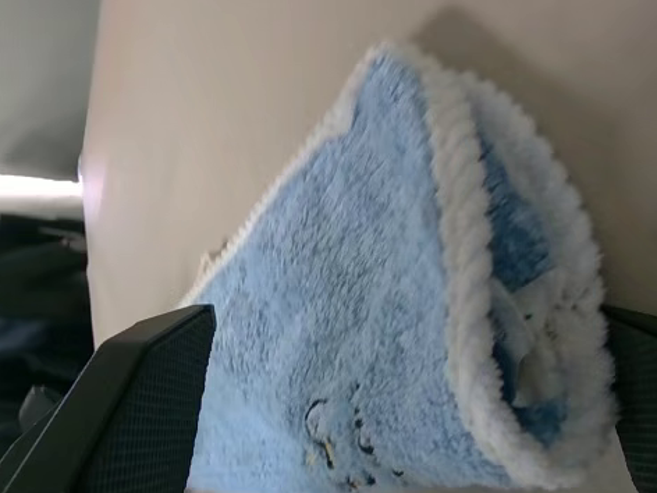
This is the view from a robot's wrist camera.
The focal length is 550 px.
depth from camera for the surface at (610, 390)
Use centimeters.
8.3 cm

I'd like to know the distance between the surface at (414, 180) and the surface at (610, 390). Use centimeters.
4.7 cm

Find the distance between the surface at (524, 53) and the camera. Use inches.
4.2 in

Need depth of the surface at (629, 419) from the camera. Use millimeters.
80 mm

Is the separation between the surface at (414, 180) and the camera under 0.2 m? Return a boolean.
true

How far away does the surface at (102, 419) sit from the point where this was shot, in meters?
0.061 m

